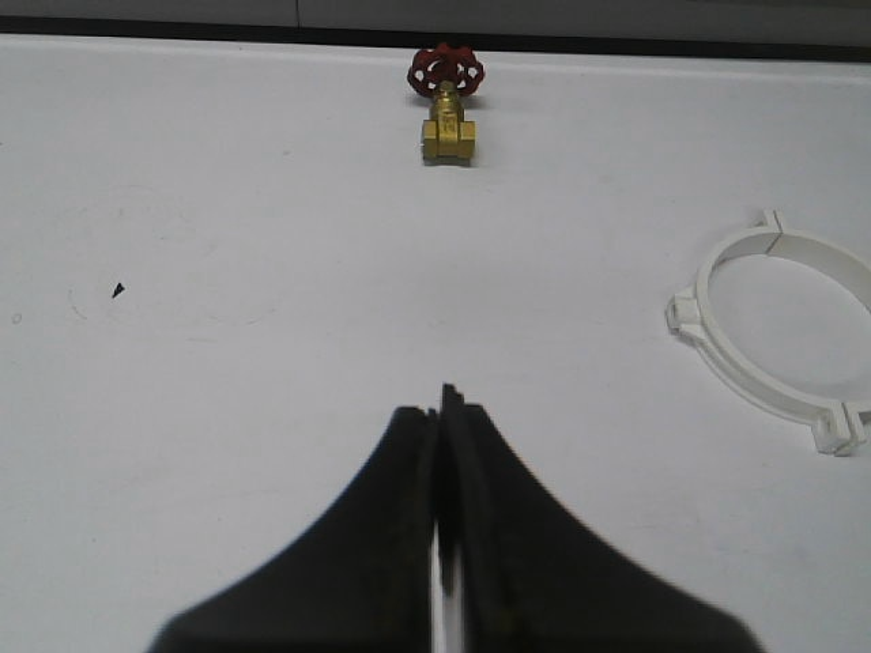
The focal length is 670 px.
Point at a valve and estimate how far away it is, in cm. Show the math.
Position in the image: (445, 74)
Endpoints: (445, 44), (445, 155)
Size in pixels = 155 - 44 = 111 px
Actual size ≈ 7.4 cm
Depth = focal length × actual size / size in pixels = 670 × 7.4 / 111 = 44.7 cm
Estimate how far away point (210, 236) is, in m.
0.399
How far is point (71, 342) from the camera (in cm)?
35.3
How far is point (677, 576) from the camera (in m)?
0.305
